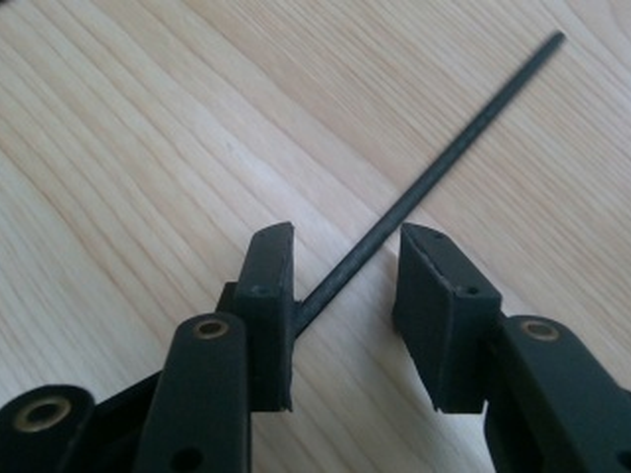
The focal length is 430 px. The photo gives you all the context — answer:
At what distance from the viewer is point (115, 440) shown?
0.059 m

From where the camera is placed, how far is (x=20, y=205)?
11.8 centimetres

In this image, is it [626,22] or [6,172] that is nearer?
[6,172]

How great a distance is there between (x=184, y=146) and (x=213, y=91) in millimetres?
21

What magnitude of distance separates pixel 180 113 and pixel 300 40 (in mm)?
46

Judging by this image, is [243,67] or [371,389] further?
[243,67]

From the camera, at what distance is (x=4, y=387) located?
103mm

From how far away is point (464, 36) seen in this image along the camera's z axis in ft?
0.457

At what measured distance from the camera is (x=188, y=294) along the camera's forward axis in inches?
4.35

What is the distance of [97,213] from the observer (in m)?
0.118

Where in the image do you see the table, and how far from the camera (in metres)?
(89, 198), 0.119 metres

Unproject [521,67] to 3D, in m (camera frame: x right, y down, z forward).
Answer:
(0.065, -0.053, 0.135)

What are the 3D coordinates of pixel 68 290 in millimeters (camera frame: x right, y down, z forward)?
(-65, 14, 111)

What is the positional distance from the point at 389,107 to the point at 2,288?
11.9 cm

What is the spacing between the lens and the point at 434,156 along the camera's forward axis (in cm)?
12.4

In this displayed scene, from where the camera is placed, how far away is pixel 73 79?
0.132 metres

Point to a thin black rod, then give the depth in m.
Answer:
[428,178], 0.122 m

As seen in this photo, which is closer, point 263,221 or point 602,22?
point 263,221

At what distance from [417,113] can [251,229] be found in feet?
0.200
